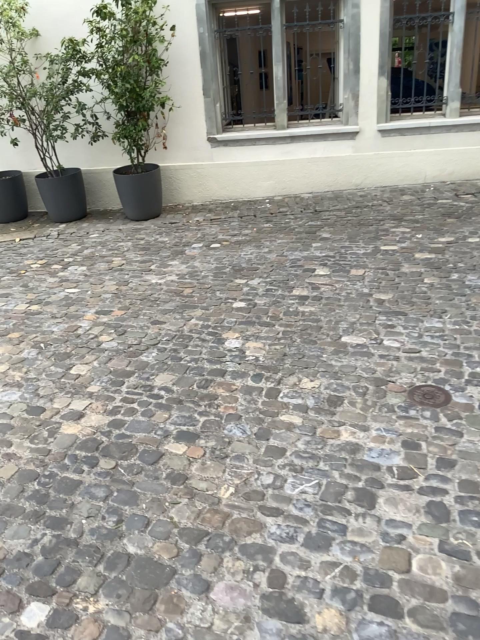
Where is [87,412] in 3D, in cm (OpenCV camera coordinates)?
(-75, 49, 263)

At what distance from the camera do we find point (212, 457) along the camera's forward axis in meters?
2.23

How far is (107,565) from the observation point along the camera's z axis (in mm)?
1778

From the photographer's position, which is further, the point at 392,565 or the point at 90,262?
the point at 90,262

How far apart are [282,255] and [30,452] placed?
2681 millimetres

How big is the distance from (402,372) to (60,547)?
1.72 m

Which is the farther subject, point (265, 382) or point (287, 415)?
point (265, 382)

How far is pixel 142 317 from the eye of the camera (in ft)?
11.8

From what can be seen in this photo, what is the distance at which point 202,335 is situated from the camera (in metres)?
3.26

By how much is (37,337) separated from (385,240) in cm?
289

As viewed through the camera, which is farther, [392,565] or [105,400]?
[105,400]

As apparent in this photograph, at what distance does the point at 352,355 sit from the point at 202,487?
1172 millimetres

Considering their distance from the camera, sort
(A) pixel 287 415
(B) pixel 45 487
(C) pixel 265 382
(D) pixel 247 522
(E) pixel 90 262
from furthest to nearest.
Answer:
1. (E) pixel 90 262
2. (C) pixel 265 382
3. (A) pixel 287 415
4. (B) pixel 45 487
5. (D) pixel 247 522

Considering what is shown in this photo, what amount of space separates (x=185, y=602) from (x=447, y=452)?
114 centimetres

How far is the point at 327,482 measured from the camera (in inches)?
79.4

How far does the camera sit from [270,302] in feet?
11.8

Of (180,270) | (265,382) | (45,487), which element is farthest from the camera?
(180,270)

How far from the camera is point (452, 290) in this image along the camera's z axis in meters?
3.47

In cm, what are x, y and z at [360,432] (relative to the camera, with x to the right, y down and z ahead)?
(51, 51, 226)

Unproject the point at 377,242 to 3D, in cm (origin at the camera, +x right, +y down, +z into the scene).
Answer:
(118, -60, 451)

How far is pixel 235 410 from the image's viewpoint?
8.27 feet

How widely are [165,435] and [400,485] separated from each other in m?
1.03

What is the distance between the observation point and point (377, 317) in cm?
322
